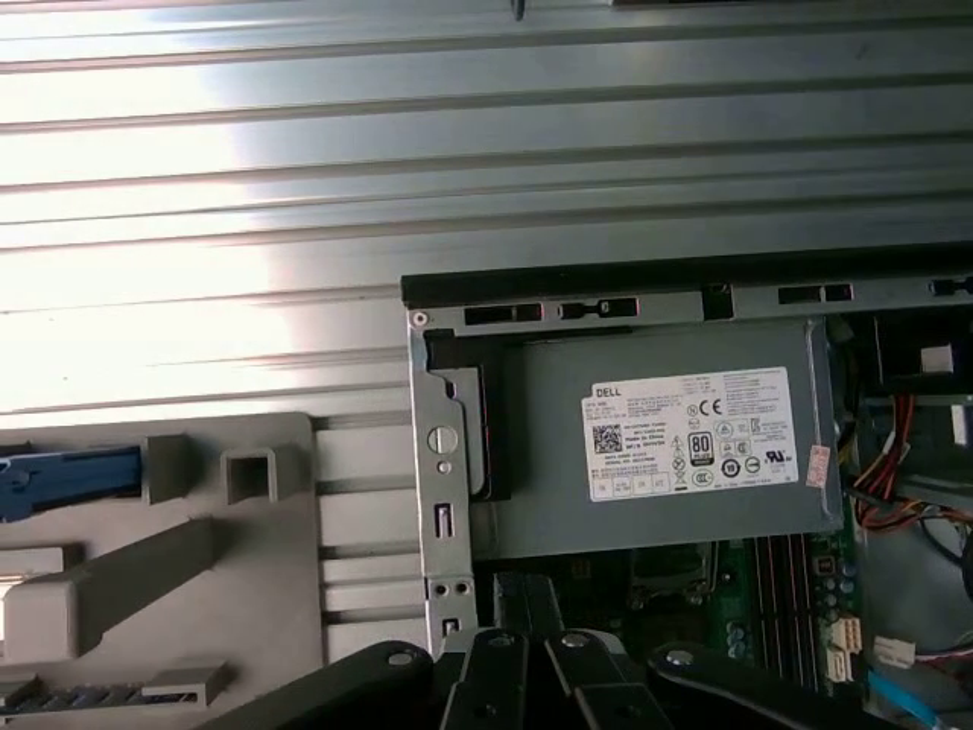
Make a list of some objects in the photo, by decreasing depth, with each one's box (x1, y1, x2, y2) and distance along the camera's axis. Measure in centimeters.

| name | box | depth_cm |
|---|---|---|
| green circuit board | [500, 526, 860, 695] | 35.0 |
| blue plastic tool | [0, 447, 141, 522] | 24.5 |
| grey power supply unit | [471, 319, 841, 558] | 21.5 |

